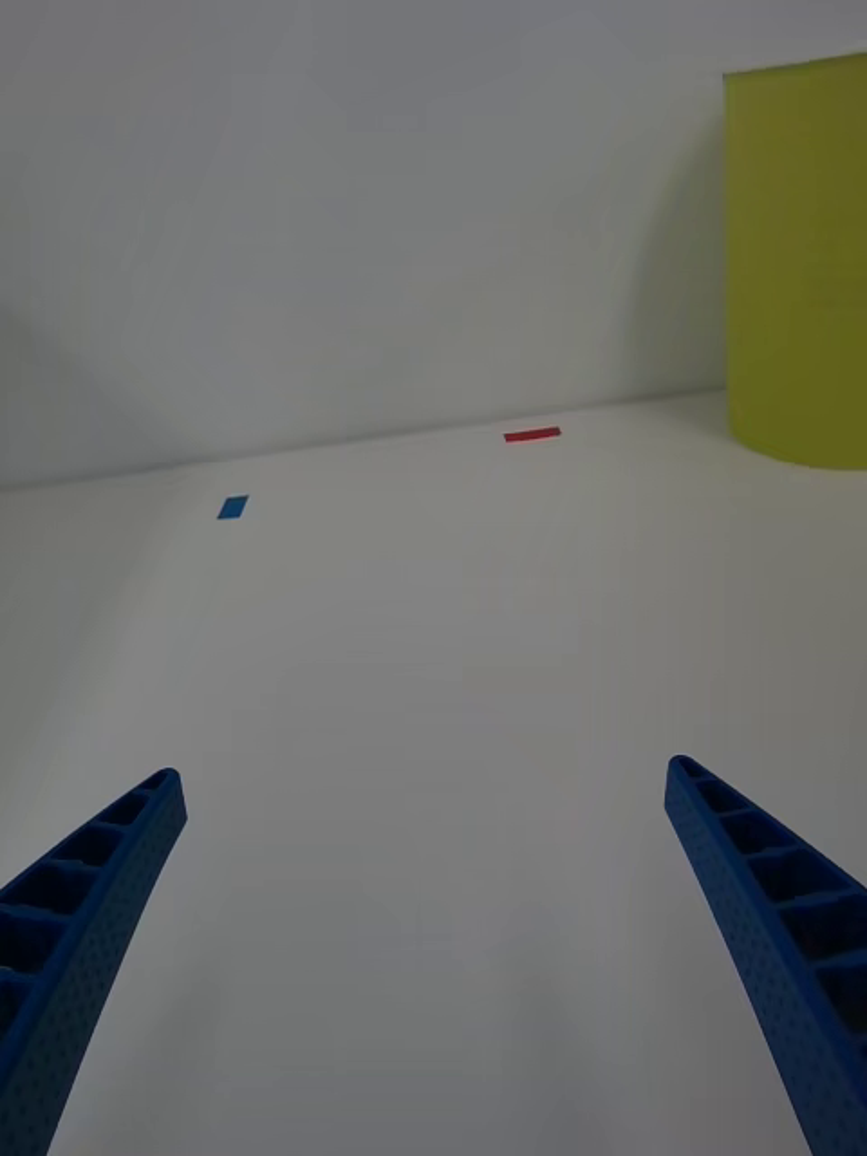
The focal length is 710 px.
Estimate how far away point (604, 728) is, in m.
0.31
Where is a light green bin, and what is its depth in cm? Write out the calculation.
Pixel: (806, 271)
Edge pixels: (795, 65), (795, 463)
Span in pixels = 463 - 65 = 398 px
Real span ≈ 22.4 cm
Depth = focal length · real span / span in pixels = 710 · 22.4 / 398 = 40.0 cm
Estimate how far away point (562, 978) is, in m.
0.22
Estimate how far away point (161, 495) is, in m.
0.58
